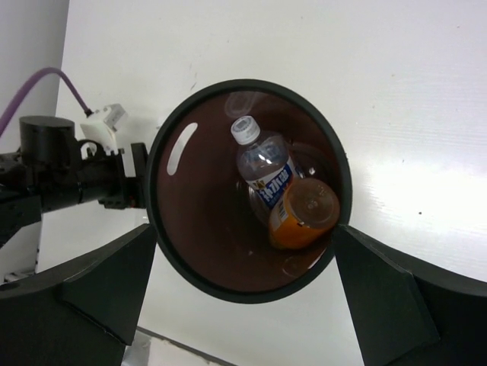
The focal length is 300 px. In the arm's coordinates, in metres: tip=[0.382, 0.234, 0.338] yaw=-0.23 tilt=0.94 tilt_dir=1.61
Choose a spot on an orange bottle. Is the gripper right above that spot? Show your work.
Orange bottle: pixel (307, 213)
Where the gripper would land: (303, 213)
Gap right in the image ≈ 0.003 m
Gap up in the image ≈ 0.001 m
Image right, in the arm's axes = (cos(yaw), sin(yaw)) = (cos(-0.23), sin(-0.23)) = (0.974, -0.228)
Image up, in the arm's axes = (-sin(yaw), cos(yaw)) = (0.228, 0.974)
Move = gap right · image right + gap up · image up = 0.003 · (0.974, -0.228) + 0.001 · (0.228, 0.974) = (0.003, 0.000) m
Goal = tip + move = (0.382, 0.234) + (0.003, 0.000) = (0.385, 0.234) m
Distance to move = √(0.003² + 0.000²) = 0.003 m
Lined up (within 0.02 m)? 0.003 < 0.02, so yes
